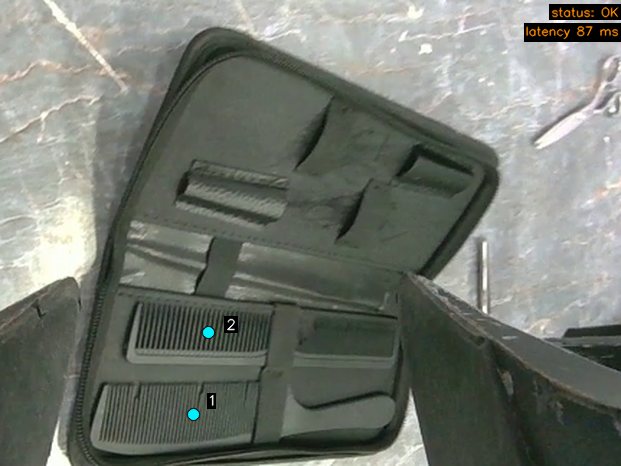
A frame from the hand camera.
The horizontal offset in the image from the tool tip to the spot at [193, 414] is 2.4 centimetres to the left.
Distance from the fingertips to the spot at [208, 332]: 14.2 centimetres.
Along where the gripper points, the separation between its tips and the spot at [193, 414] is 2.5 centimetres.
